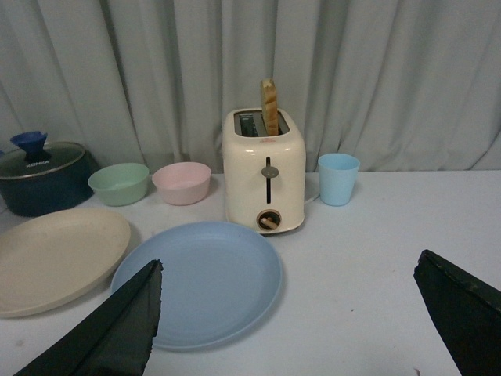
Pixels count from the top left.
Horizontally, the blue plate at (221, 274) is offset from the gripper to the left.
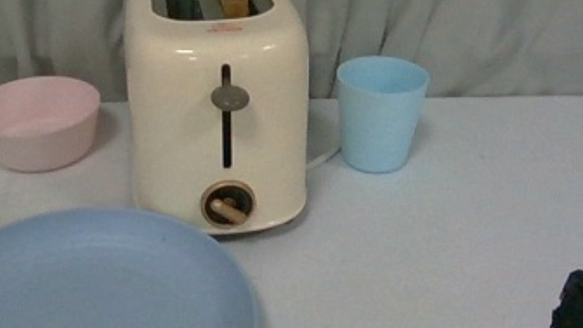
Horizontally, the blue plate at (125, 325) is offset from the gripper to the left.
